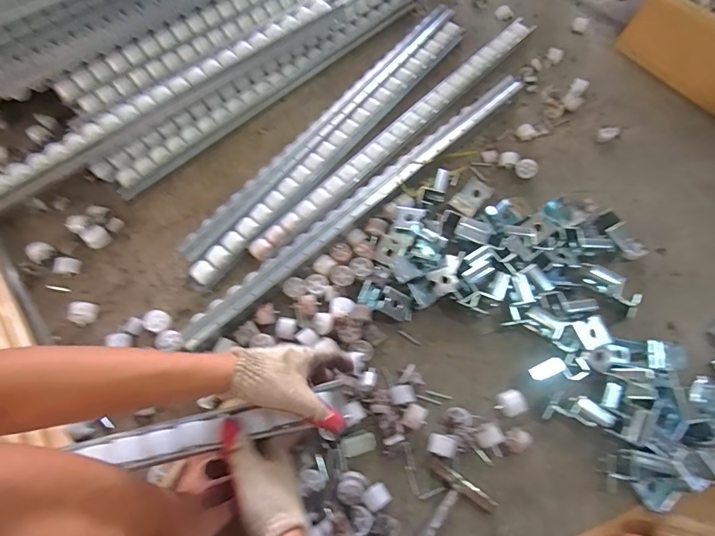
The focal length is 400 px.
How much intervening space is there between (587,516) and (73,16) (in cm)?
124.4

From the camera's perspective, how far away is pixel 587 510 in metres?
0.556

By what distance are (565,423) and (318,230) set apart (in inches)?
19.66

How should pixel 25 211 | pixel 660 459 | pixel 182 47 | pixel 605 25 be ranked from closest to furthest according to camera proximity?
1. pixel 660 459
2. pixel 25 211
3. pixel 182 47
4. pixel 605 25

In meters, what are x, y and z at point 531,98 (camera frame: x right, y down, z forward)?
(0.371, -0.362, 0.846)

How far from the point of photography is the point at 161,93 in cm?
76.5

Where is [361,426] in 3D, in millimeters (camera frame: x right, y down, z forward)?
(6, 241, 601)

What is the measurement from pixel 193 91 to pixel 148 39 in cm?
17.0

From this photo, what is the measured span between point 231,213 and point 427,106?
1.468ft

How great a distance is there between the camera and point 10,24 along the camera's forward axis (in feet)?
2.488

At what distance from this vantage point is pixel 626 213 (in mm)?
749

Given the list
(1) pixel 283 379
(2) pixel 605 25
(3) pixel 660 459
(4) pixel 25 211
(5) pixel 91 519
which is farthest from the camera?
(2) pixel 605 25

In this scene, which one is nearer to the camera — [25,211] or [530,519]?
[530,519]

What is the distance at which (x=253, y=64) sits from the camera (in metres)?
0.805

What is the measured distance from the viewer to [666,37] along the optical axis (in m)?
0.836

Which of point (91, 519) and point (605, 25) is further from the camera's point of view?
point (605, 25)

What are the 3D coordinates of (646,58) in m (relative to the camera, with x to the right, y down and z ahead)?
(0.639, -0.464, 0.876)

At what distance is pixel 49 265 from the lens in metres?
0.732

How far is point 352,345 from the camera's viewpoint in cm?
64.0

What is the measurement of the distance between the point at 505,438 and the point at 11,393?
571 mm

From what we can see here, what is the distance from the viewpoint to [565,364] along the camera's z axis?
0.604 meters

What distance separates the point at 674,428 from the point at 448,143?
0.593 metres

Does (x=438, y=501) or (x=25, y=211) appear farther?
(x=25, y=211)
